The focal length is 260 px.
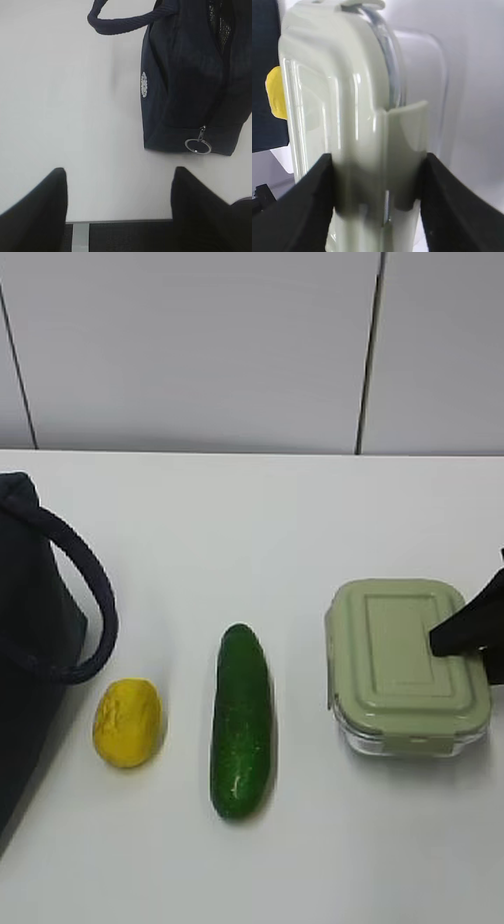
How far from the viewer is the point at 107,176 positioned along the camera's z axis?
0.340m

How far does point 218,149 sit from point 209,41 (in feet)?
0.517

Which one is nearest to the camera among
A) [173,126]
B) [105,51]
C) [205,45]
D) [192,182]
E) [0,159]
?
[192,182]

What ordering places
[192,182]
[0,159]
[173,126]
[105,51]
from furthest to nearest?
[105,51], [0,159], [173,126], [192,182]

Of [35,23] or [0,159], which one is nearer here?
[0,159]

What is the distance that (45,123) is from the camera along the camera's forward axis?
1.251 ft

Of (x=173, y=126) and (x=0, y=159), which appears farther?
(x=0, y=159)

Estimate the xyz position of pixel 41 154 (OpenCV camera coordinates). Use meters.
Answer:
(-0.118, 0.040, 0.356)

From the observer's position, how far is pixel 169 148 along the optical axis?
33.1 cm

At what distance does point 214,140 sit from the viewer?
0.994ft

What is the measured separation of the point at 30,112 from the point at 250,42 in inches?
12.10

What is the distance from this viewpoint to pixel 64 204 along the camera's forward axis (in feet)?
0.371

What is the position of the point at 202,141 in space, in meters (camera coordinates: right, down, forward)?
(0.086, 0.017, 0.297)

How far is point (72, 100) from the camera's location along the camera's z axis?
402 millimetres

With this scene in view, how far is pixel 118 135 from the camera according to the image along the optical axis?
0.370 metres

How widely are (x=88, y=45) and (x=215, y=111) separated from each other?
0.291 meters

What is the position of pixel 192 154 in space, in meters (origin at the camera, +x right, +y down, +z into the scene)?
(0.089, 0.038, 0.353)

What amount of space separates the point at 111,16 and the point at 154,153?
300 millimetres

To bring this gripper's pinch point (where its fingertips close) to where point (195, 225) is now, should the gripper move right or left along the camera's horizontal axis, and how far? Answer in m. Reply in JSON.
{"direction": "right", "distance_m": 0.027}

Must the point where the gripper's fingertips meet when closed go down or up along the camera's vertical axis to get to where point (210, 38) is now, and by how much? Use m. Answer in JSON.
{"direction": "up", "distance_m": 0.100}

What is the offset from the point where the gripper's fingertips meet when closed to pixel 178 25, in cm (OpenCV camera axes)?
(4.7, -11.3, 9.9)

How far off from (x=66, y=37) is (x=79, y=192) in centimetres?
29.2

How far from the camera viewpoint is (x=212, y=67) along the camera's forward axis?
0.216 meters

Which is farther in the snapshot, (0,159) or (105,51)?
(105,51)

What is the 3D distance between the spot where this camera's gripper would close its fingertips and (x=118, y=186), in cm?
21.7

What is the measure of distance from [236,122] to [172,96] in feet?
0.253

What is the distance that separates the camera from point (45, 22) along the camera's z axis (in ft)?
1.630
